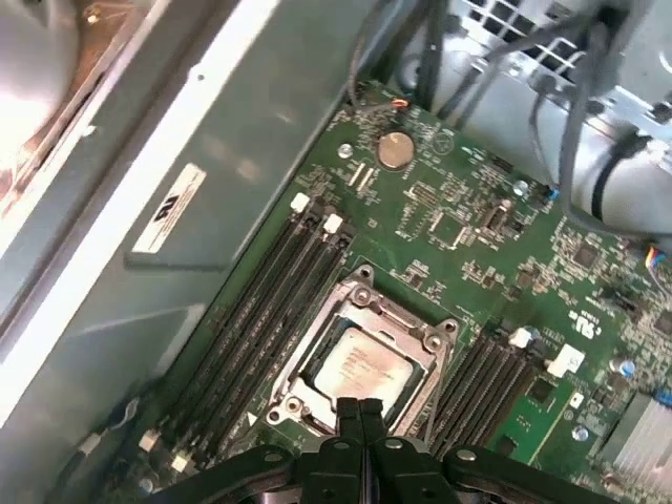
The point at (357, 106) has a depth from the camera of 0.22 m.
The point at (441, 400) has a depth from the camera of 0.23 m.
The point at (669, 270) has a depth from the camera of 0.23 m.
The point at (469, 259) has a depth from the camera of 0.23 m.
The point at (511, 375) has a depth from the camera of 0.23 m.
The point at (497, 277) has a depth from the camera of 0.23 m.
